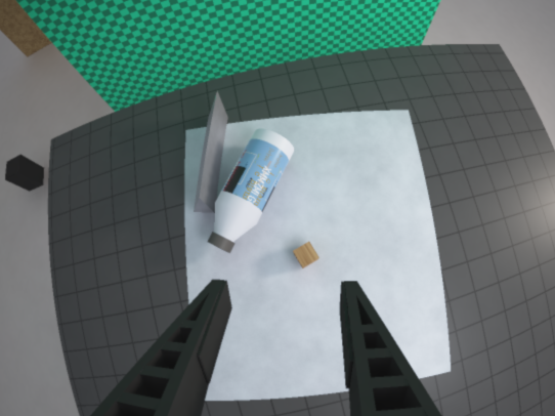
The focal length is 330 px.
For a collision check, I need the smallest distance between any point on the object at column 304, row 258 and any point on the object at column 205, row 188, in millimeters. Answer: 112 mm.
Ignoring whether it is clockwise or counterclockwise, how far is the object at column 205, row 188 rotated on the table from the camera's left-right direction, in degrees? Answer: 86 degrees.
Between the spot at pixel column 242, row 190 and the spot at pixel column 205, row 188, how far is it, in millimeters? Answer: 45 mm.
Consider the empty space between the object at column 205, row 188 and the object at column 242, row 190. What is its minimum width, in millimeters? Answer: 8 mm.
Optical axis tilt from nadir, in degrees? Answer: 16 degrees.
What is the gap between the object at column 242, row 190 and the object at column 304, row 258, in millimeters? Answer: 52 mm.
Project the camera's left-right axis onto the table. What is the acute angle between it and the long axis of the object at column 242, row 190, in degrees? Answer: 64 degrees.
